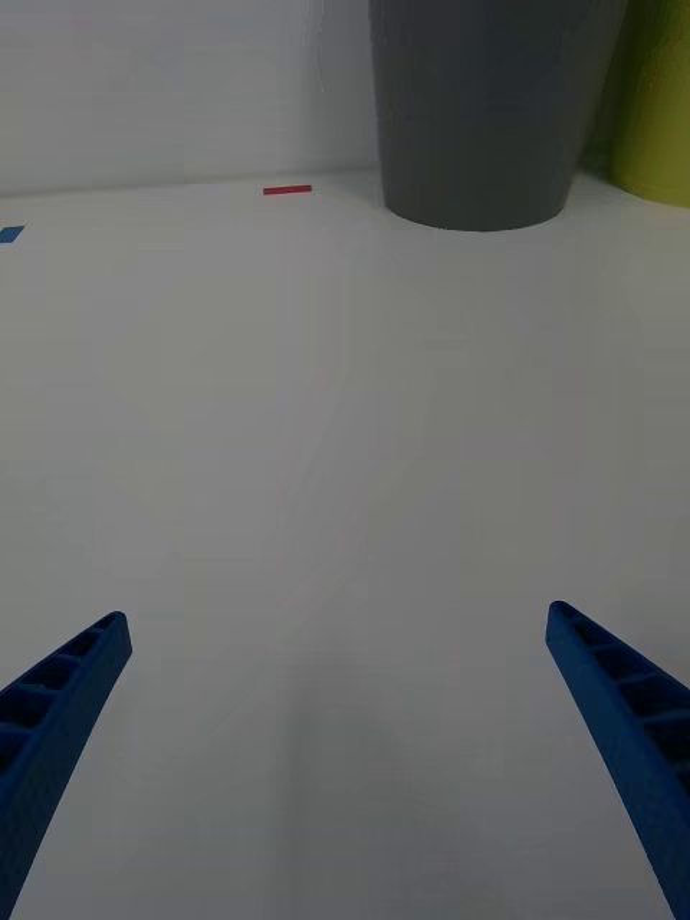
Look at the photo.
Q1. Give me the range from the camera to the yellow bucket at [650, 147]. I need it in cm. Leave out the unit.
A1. 45.6

